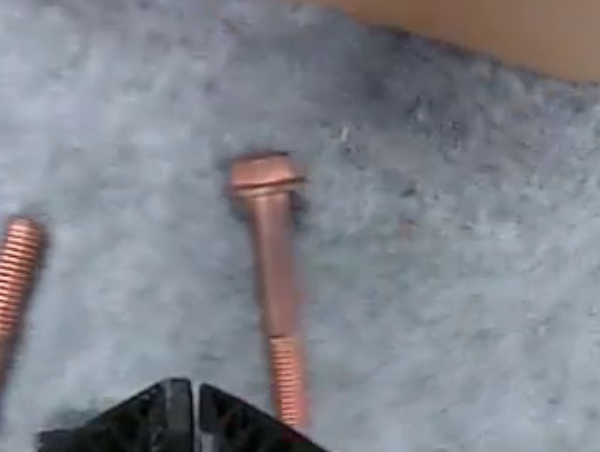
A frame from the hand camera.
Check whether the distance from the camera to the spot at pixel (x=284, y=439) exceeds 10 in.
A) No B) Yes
A) No

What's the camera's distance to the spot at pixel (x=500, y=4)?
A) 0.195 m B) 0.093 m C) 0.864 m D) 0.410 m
A) 0.195 m

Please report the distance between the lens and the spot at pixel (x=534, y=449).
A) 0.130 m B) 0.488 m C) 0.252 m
C) 0.252 m

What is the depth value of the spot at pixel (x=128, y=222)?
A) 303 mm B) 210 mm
B) 210 mm

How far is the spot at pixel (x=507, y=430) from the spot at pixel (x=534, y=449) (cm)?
1.1 cm.

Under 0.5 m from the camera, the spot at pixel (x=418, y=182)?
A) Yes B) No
A) Yes

